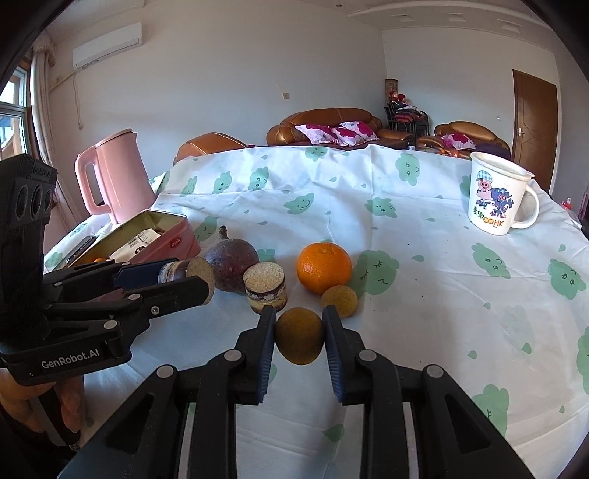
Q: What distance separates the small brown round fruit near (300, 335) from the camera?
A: Around 4.0 inches.
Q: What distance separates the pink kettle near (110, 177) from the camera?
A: Around 14.6 inches.
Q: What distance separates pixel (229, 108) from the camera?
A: Around 85.1 inches.
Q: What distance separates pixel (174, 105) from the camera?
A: Around 69.7 inches.
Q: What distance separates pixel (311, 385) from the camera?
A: Around 5.0 inches.
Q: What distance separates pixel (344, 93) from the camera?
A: Around 116.0 inches.
